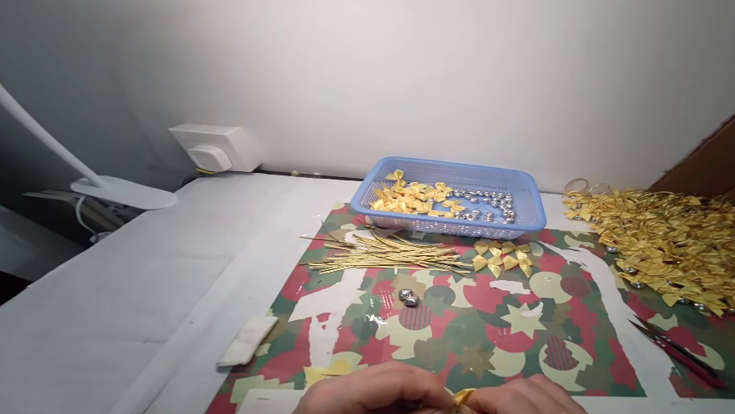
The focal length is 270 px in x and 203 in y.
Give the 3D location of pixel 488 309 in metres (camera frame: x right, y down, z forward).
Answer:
(0.135, 0.156, 0.268)

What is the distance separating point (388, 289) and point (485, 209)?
237 millimetres

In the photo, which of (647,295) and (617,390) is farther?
(647,295)

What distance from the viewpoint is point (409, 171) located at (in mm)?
488

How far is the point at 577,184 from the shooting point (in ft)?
1.408

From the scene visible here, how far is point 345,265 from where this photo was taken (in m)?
0.352

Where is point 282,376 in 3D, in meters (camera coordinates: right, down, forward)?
(-0.073, 0.201, 0.251)

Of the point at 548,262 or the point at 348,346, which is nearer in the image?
the point at 348,346

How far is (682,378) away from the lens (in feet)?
0.536

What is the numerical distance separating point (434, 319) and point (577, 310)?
0.571 feet

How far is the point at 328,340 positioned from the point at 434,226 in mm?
221

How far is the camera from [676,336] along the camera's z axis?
196 mm

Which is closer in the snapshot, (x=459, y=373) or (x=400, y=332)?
(x=459, y=373)

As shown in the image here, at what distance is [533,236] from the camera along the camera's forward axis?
360 mm

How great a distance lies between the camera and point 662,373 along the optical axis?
172mm

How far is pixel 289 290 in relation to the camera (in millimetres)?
333

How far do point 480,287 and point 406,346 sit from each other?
0.400ft

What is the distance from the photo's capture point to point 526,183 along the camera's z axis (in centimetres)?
39.8

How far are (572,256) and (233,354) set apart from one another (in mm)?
419

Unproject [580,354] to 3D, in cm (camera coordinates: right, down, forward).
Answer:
(21.2, 20.2, 20.5)

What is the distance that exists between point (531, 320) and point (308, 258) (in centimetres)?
29.0
